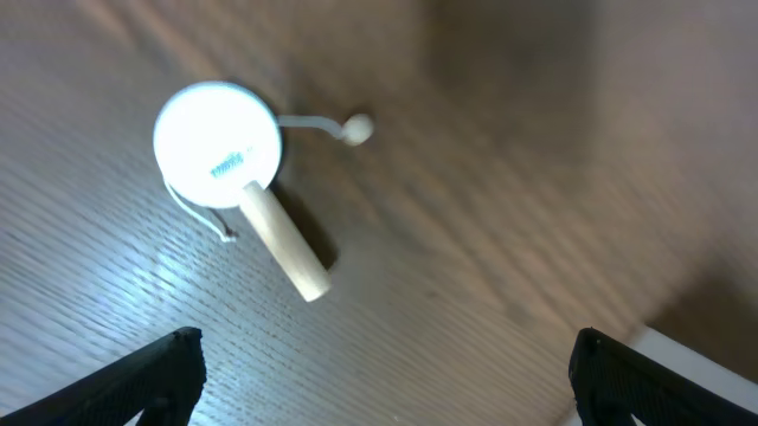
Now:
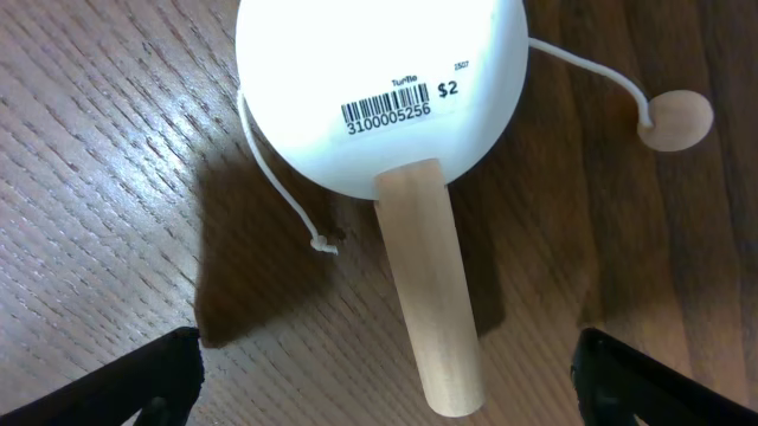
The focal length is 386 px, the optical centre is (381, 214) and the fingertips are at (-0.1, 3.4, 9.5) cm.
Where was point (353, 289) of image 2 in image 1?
[253, 259]
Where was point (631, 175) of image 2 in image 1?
[356, 158]
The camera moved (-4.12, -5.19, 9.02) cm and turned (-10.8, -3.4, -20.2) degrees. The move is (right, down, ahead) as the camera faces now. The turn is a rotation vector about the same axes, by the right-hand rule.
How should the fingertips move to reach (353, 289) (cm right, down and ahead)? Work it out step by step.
Match in image 1: (253, 259)
Lens distortion: small
Without the rotation = (253, 259) rotated by (10.8, 3.4, 20.2) degrees = (282, 145)
Shift in y = 145 − 289 = -144 px
Pixels from centre = 145 − 214 = -69 px
Depth = (focal length × move down − pixels from centre × move ahead) / shift = (386 × (-5.19) − (-69) × 9.02) / (-144) = (-2003.34 − (-622.38)) / (-144) = -1380.96 / (-144) = 9.6 cm
Right of the camera = (x − centre x) × depth / focal length = (353 − 381) × 9.6 / 386 = -0.7 cm
Down from the camera = (y − centre y) × depth / focal length = (289 − 214) × 9.6 / 386 = 1.9 cm
Offset = (right, down, depth) − fingertips = (-0.7, 1.9, 9.6) − (-0.1, 3.4, 9.5) = (-0.6, -1.5, 0.1) cm
Is that point where the fingertips would close? maybe
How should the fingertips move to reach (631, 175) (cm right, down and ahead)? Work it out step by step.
Match in image 1: (356, 158)
Lens distortion: small
Without the rotation = (356, 158) rotated by (10.8, 3.4, 20.2) degrees = (413, 81)
Shift in x = 413 − 631 = -218 px
Pixels from centre = 413 − 381 = 32 px
Depth = (focal length × move right − pixels from centre × move ahead) / shift = (386 × (-4.12) − 32 × 9.02) / (-218) = (-1590.32 − 288.64) / (-218) = -1878.96 / (-218) = 8.6 cm
Right of the camera = (x − centre x) × depth / focal length = (631 − 381) × 8.6 / 386 = 5.6 cm
Down from the camera = (y − centre y) × depth / focal length = (175 − 214) × 8.6 / 386 = -0.9 cm
Offset = (right, down, depth) − fingertips = (5.6, -0.9, 8.6) − (-0.1, 3.4, 9.5) = (5.7, -4.3, -0.9) cm
Is that point where the fingertips would close? no
